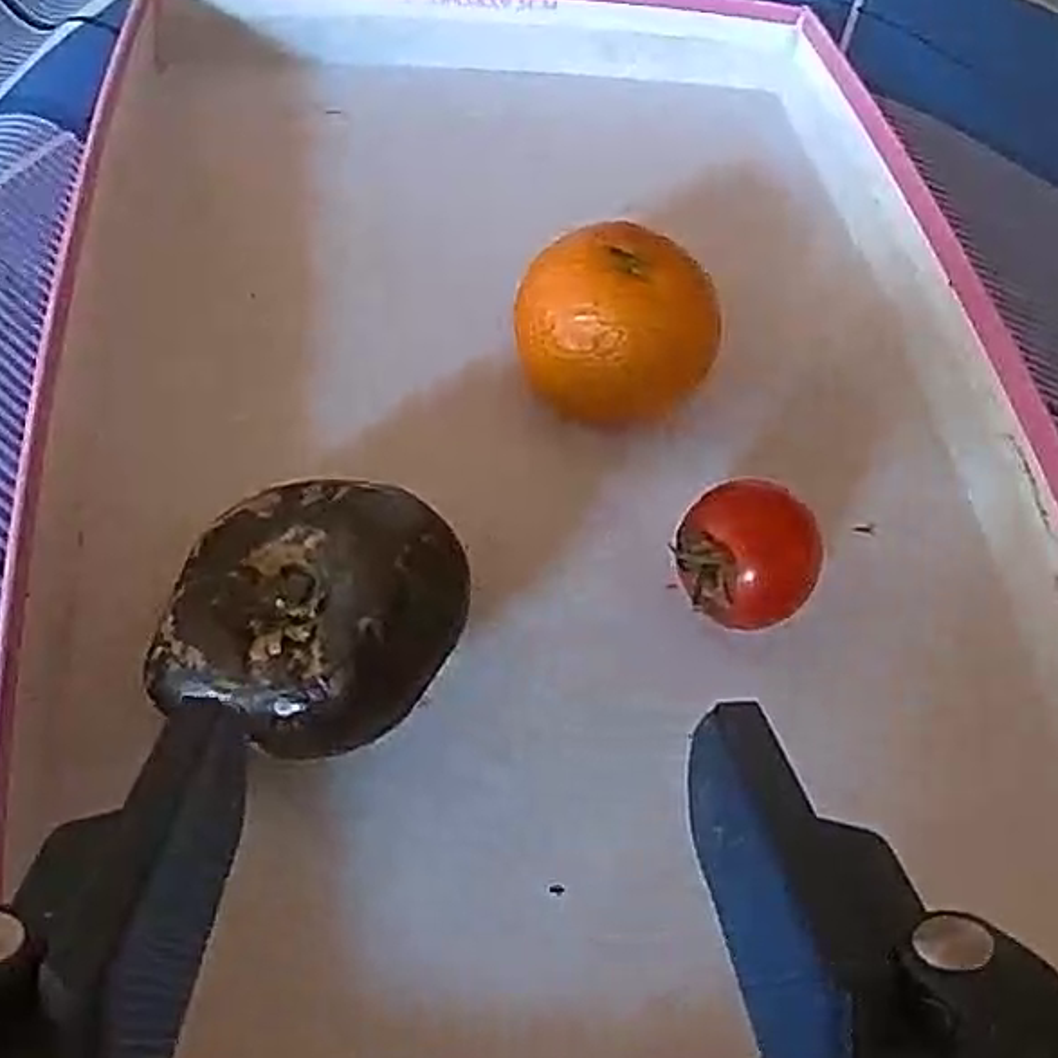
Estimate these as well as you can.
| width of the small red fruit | 2.7cm |
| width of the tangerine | 4.0cm |
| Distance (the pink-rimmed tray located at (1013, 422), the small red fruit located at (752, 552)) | 7.3cm |
